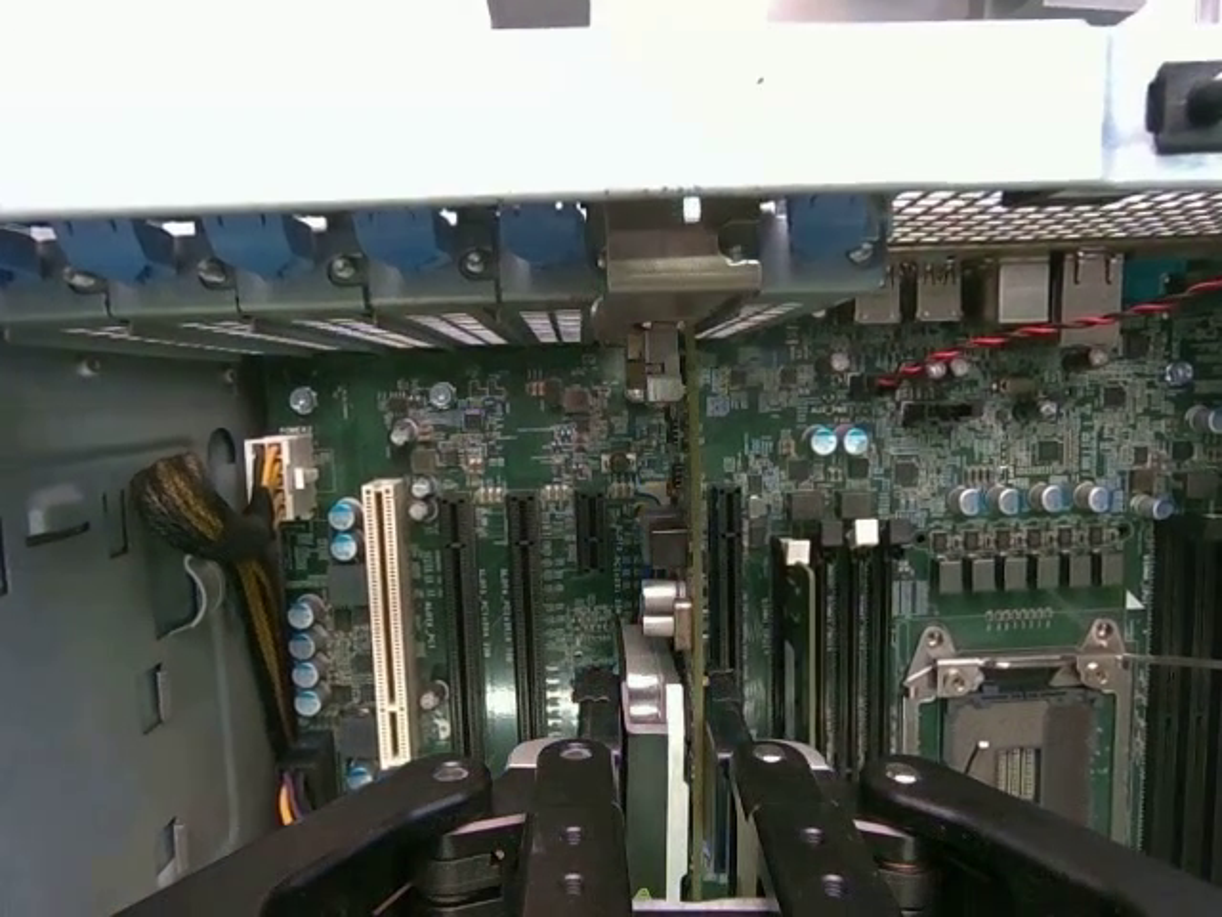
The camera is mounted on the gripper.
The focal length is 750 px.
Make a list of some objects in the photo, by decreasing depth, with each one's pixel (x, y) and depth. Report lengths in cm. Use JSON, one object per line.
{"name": "green motherboard", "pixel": [915, 539], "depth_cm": 23.5}
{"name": "black power cable bundle", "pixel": [174, 495], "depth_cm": 15.9}

